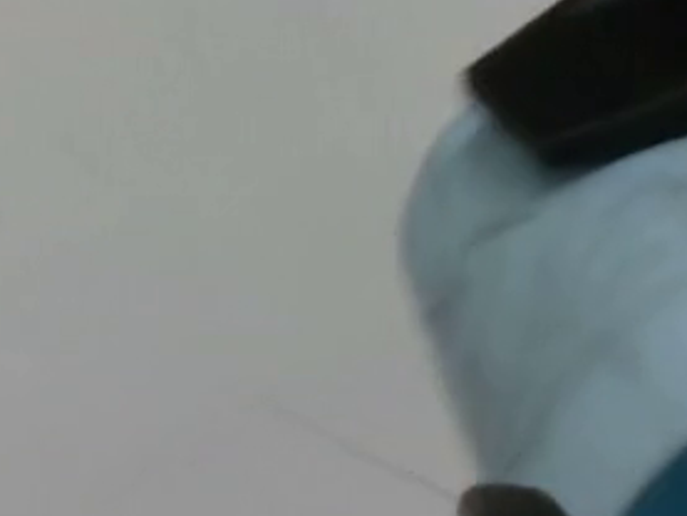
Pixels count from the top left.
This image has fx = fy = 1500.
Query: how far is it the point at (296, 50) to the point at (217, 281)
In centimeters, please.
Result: 6.9 centimeters
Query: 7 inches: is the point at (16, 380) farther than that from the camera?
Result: Yes
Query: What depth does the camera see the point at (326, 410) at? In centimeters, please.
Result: 43.0 centimeters
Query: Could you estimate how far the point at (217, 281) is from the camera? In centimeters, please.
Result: 41.9 centimeters
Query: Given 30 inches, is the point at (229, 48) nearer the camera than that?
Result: Yes
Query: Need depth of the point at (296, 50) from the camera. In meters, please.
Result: 0.422 meters
